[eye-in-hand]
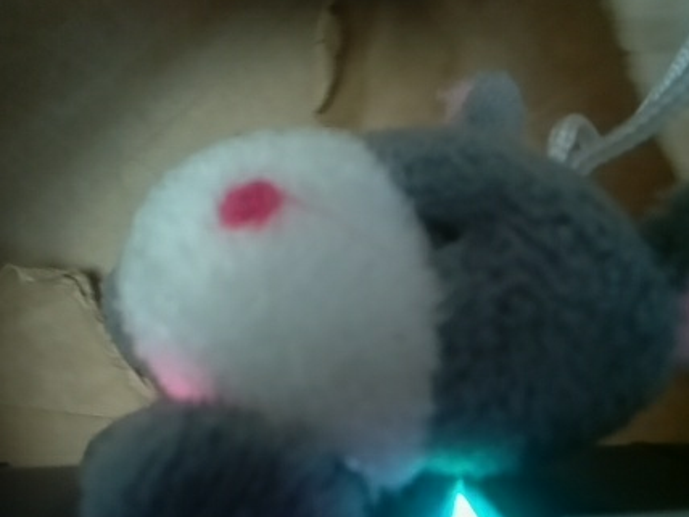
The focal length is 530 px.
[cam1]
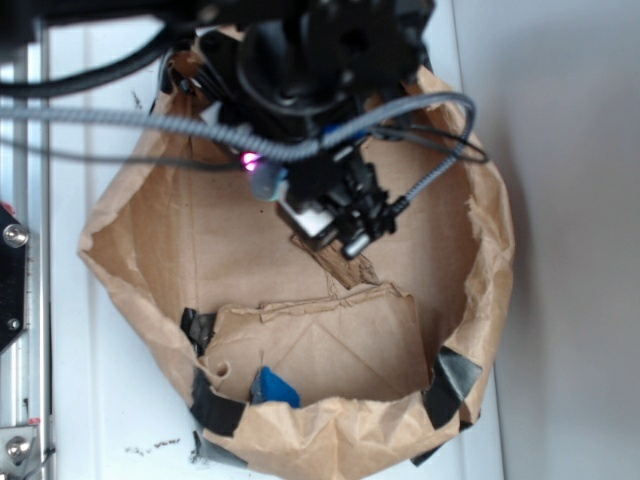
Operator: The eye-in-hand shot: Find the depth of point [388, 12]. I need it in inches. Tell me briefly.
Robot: It's about 6.7 in away.
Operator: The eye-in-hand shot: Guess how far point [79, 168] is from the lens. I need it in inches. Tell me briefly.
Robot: It's roughly 6.6 in from the lens.
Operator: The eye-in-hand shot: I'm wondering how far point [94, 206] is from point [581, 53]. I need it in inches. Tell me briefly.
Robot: ~6.3 in
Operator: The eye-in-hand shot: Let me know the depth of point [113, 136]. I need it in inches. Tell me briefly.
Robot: Roughly 6.6 in.
